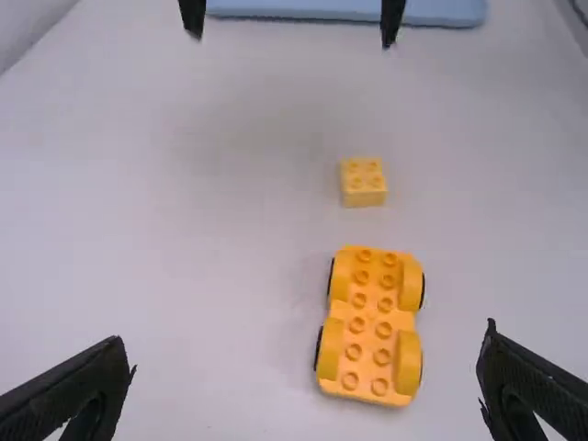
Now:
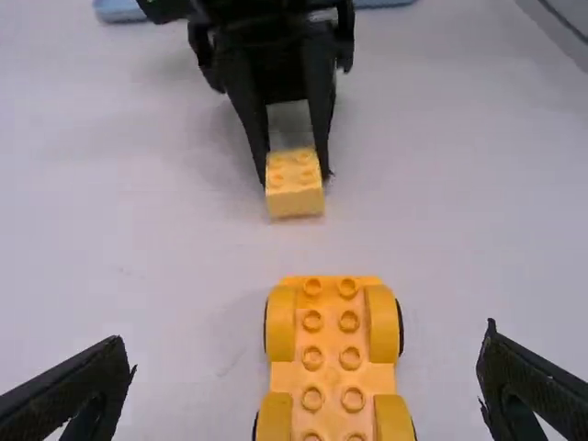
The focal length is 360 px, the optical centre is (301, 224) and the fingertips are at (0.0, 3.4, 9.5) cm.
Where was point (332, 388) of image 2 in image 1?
[370, 320]
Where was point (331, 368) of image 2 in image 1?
[371, 309]
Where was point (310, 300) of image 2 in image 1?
[363, 264]
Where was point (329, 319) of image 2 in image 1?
[374, 277]
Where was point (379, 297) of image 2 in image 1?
[411, 269]
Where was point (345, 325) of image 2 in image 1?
[385, 283]
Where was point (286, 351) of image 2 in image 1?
[342, 294]
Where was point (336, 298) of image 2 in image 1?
[381, 265]
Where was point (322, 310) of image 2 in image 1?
[369, 271]
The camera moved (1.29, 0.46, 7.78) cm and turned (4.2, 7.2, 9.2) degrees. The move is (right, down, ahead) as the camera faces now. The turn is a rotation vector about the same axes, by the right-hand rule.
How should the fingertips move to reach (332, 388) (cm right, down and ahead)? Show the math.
Same point in image 1: (370, 320)
Lens distortion: small
With the camera's turn undone = (370, 320) rotated by (-4.2, -7.2, -9.2) degrees = (342, 338)
Disparity in y = 338 − 388 = -50 px
Pixels from centre = 338 − 224 = 114 px
Depth = (focal length × move down − pixels from centre × move ahead) ÷ disparity = (360 × 0.46 − 114 × 7.78) ÷ (-50) = (165.6 − 886.92) ÷ (-50) = -721.32 ÷ (-50) = 14.4 cm
Right of the camera = (x − centre x) × depth ÷ focal length = (332 − 301) × 14.4 ÷ 360 = 1.2 cm
Down from the camera = (y − centre y) × depth ÷ focal length = (388 − 224) × 14.4 ÷ 360 = 6.6 cm
Offset = (right, down, depth) − fingertips = (1.2, 6.6, 14.4) − (0.0, 3.4, 9.5) = (1.2, 3.2, 4.9) cm
Between the fingers? no
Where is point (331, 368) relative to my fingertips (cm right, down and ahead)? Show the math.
Same point in image 1: (371, 309)
Lens distortion: small
With the camera's turn undone = (371, 309) rotated by (-4.2, -7.2, -9.2) degrees = (341, 327)
Disparity in y = 327 − 368 = -41 px
Pixels from centre = 327 − 224 = 103 px
Depth = (focal length × move down − pixels from centre × move ahead) ÷ disparity = (360 × 0.46 − 103 × 7.78) ÷ (-41) = (165.6 − 801.34) ÷ (-41) = -635.74 ÷ (-41) = 15.5 cm
Right of the camera = (x − centre x) × depth ÷ focal length = (331 − 301) × 15.5 ÷ 360 = 1.3 cm
Down from the camera = (y − centre y) × depth ÷ focal length = (368 − 224) × 15.5 ÷ 360 = 6.2 cm
Offset = (right, down, depth) − fingertips = (1.3, 6.2, 15.5) − (0.0, 3.4, 9.5) = (1.3, 2.8, 6.0) cm
Between the fingers? no
